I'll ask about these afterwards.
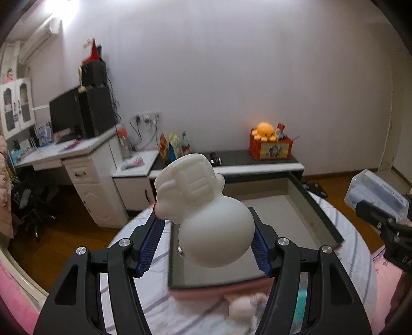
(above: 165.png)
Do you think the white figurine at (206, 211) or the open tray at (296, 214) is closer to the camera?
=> The white figurine is closer.
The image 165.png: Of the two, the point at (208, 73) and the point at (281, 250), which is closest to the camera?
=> The point at (281, 250) is closer to the camera.
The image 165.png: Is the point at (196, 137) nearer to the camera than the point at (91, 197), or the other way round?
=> The point at (91, 197) is the nearer one.
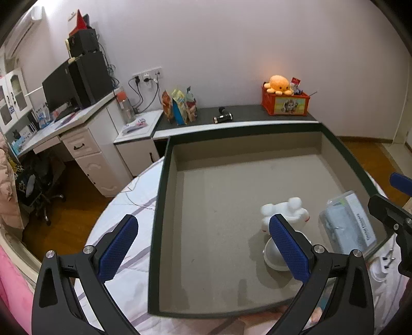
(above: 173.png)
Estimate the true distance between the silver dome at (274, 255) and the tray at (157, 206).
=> That's roughly 5.0 inches.
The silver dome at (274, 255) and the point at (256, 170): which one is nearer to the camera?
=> The silver dome at (274, 255), by the look of it.
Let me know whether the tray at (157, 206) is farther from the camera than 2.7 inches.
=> Yes.
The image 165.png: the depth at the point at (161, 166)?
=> 46.9 inches or so.
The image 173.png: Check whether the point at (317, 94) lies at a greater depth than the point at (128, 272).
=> Yes.
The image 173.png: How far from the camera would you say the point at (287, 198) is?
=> About 7.7 inches from the camera.
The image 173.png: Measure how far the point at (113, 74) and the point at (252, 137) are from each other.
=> Estimated: 50.7 inches.
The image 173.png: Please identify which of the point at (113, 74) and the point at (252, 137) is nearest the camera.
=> It's the point at (252, 137).
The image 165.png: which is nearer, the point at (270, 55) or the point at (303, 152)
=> the point at (270, 55)
